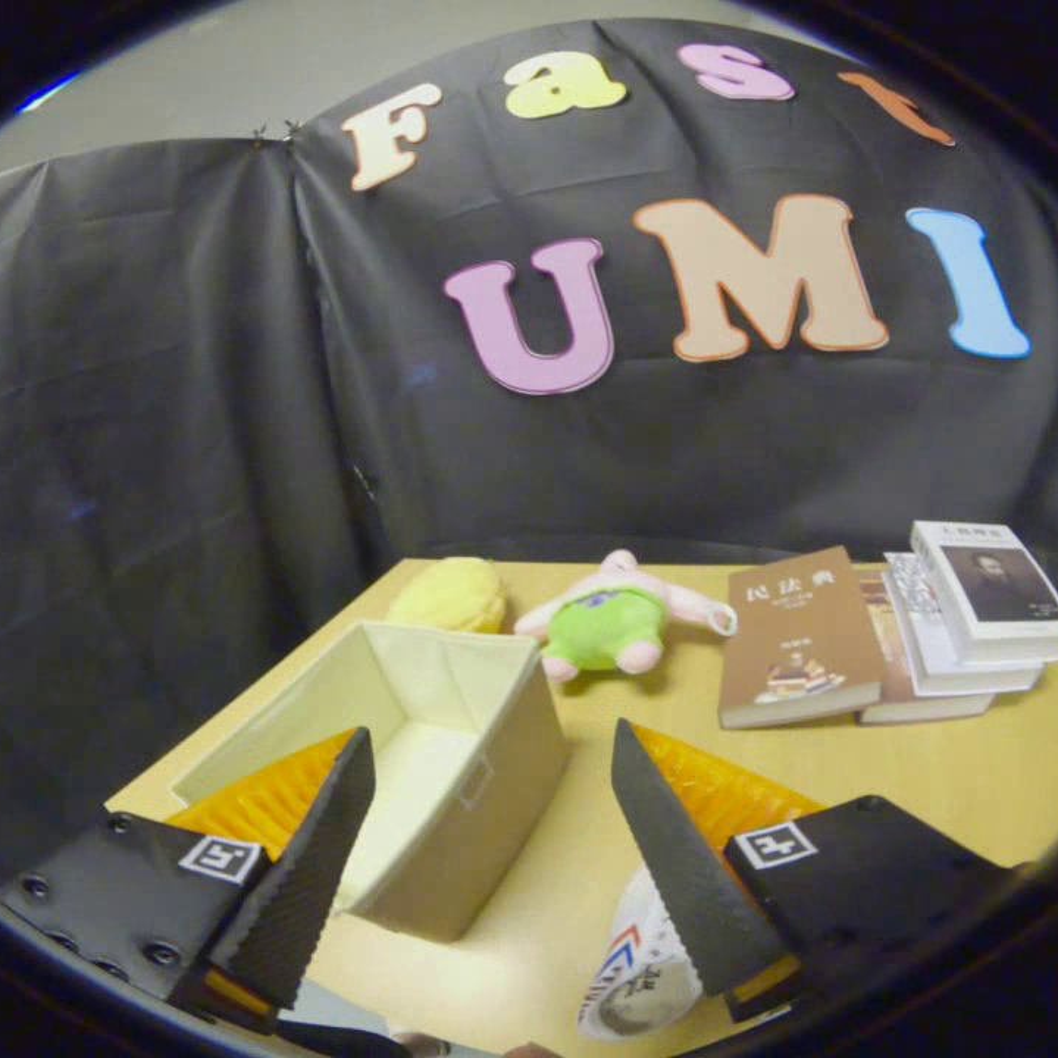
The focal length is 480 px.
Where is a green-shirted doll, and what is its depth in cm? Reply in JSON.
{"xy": [623, 619], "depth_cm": 47.1}
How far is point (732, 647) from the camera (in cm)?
46.3
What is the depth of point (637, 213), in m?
0.573
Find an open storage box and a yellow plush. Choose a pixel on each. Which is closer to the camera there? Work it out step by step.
Open storage box: pixel (425, 764), depth: about 43.8 cm
Yellow plush: pixel (447, 595), depth: about 62.3 cm
Comparison: 43.8 < 62.3
Closer to the camera: open storage box
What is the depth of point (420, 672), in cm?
42.8
